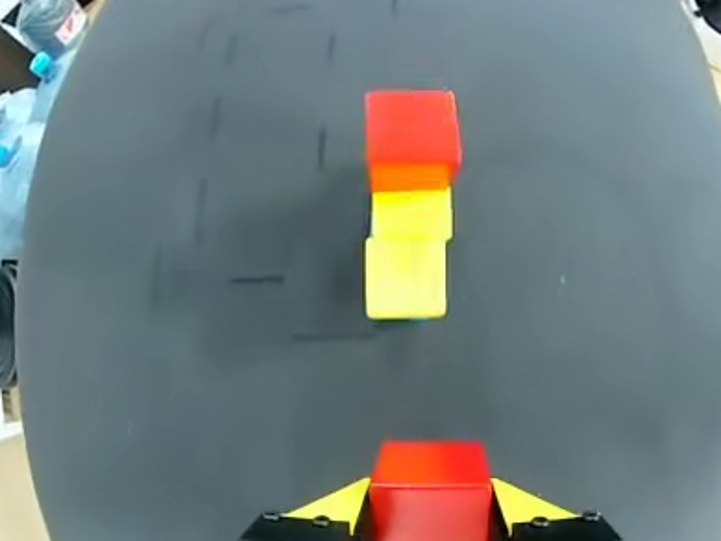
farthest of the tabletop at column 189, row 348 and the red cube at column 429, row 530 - The tabletop
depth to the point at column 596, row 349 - 22.1 centimeters
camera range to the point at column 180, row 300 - 24.4 centimeters
